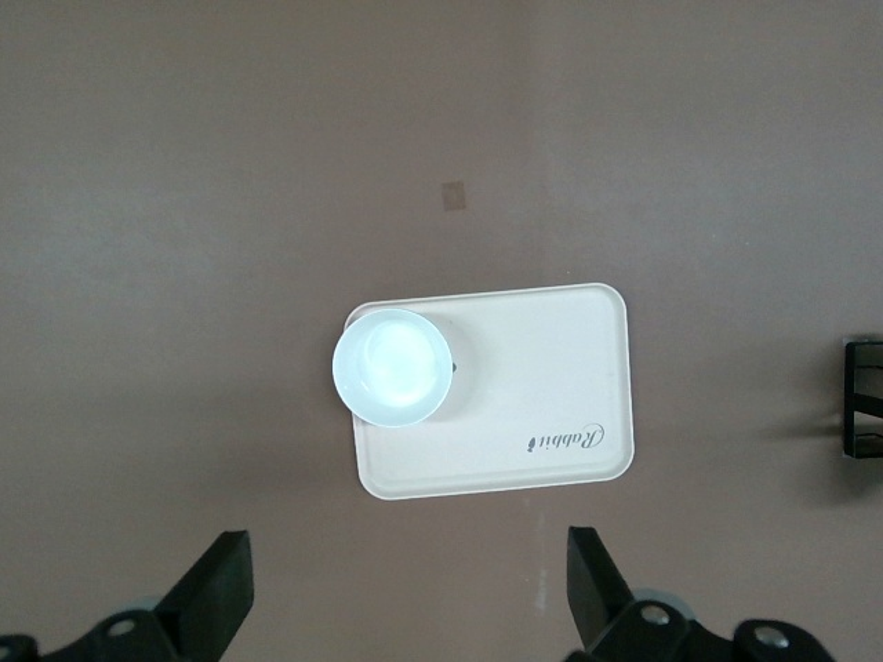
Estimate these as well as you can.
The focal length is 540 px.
### how far from the white bowl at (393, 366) are the gripper tips right now
Use a full sentence.
The white bowl lies roughly 40.5cm from the fingertips.

